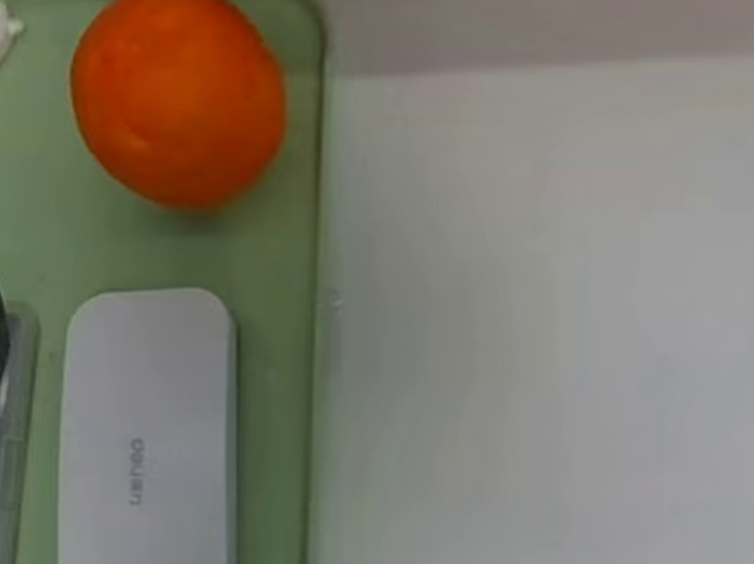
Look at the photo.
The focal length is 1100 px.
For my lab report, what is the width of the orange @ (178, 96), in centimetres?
7.5cm
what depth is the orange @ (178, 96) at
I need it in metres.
0.356m
